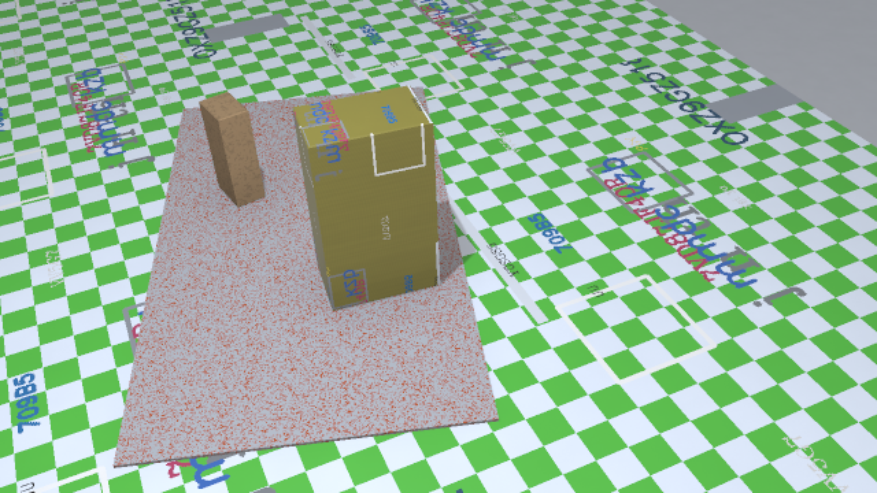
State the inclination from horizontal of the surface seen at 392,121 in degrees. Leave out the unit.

0

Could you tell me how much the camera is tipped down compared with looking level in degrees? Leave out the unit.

40

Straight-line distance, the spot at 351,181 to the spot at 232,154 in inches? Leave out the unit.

6.2

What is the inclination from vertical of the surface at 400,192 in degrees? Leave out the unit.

0

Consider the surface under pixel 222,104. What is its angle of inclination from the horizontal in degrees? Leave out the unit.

0

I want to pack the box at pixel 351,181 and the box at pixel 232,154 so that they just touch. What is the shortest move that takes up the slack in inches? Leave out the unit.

3.8

